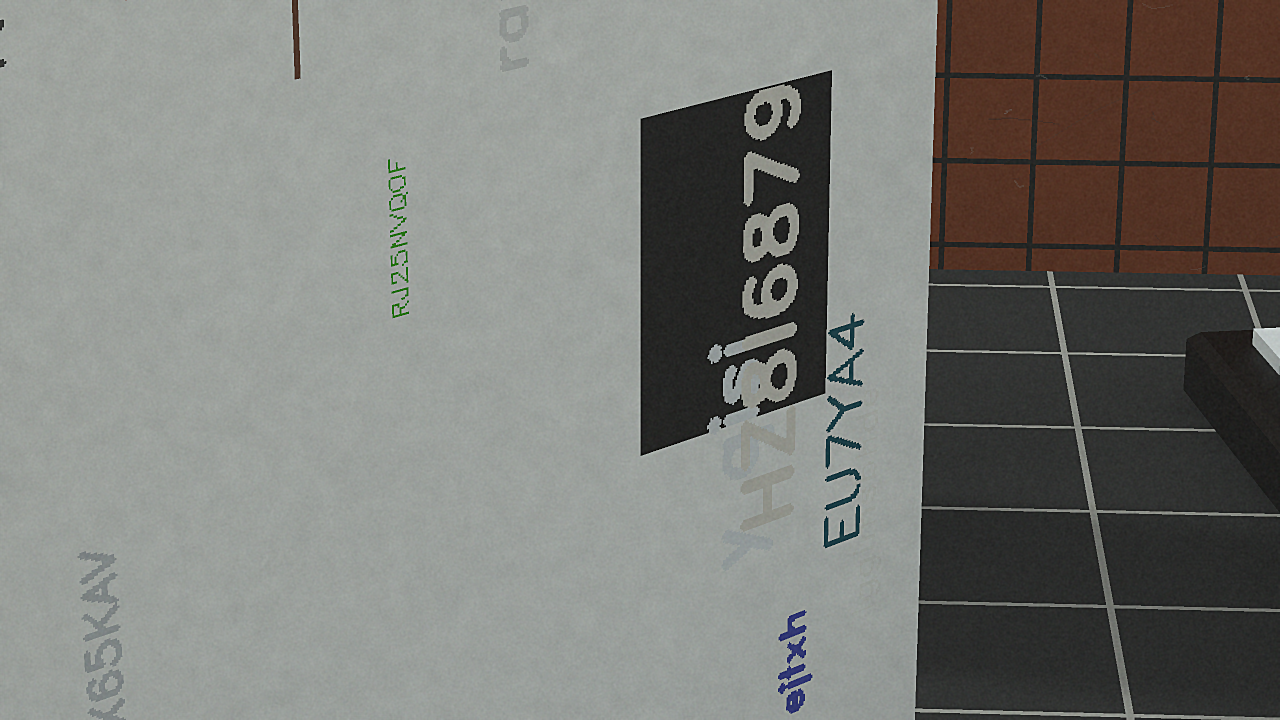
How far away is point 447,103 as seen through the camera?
0.306 meters

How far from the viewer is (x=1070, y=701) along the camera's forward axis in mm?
504

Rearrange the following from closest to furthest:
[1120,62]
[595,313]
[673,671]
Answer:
[595,313]
[673,671]
[1120,62]

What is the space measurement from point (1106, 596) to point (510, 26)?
256mm

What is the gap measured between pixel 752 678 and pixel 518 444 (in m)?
0.048

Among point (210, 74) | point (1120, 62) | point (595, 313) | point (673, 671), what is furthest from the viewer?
point (1120, 62)

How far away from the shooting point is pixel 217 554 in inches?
11.87

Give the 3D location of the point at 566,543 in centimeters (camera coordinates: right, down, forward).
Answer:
(-0.7, 1.8, 33.1)

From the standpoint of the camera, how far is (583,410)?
32.8cm

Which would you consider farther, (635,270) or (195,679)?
(635,270)

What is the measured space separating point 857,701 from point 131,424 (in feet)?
0.354

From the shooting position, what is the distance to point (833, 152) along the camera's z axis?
0.343 m

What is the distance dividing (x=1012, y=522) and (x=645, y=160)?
0.838 feet

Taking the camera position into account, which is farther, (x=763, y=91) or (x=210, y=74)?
(x=763, y=91)

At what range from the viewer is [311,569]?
31.0 cm

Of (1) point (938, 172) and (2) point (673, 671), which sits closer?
(2) point (673, 671)

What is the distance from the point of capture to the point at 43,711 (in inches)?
11.53

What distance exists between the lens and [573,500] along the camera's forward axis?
0.331 m

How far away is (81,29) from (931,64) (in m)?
0.105

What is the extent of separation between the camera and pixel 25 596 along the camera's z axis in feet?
0.946

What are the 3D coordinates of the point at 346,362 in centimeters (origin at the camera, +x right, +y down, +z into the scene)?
(-2.7, 0.0, 30.6)

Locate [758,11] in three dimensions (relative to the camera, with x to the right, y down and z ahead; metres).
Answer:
(0.012, -0.034, 0.330)
